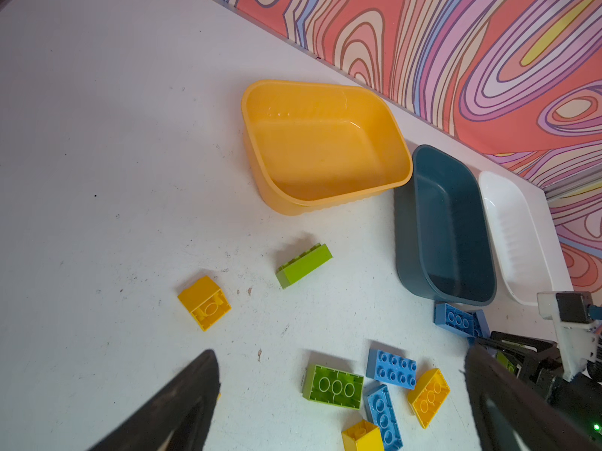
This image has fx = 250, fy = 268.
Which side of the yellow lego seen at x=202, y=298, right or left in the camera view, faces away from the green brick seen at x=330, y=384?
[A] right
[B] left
[B] left

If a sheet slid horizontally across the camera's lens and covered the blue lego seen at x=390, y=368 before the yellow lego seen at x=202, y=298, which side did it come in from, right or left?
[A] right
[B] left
[A] right

